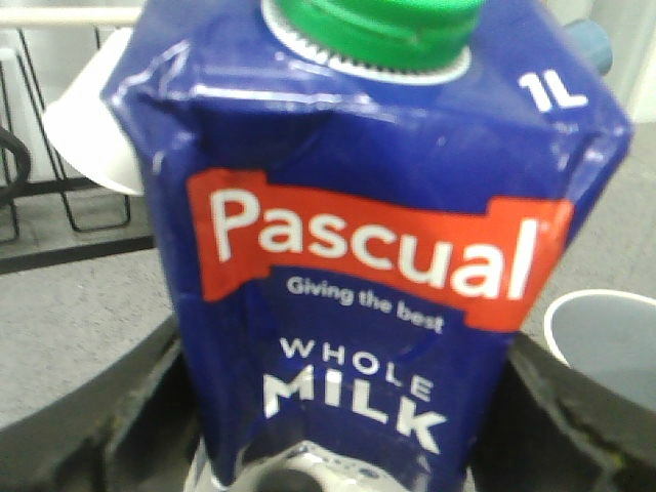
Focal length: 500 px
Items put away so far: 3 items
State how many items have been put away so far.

3 items have been put away so far.

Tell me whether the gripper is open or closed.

The gripper looks open, with its fingers spread on either side of the carton.

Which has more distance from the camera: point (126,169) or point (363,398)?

point (126,169)

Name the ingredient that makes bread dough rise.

Yeast makes bread dough rise.

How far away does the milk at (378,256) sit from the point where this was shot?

76 millimeters

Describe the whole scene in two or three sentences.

A dark blue Pascual whole milk carton with a green cap fills the middle of the view, with blurry dark gripper fingers on either side of it. Behind it is a speckled grey surface with a dark wire rack and a white object on the left, and a rounded grey item with a pale rim on the right.

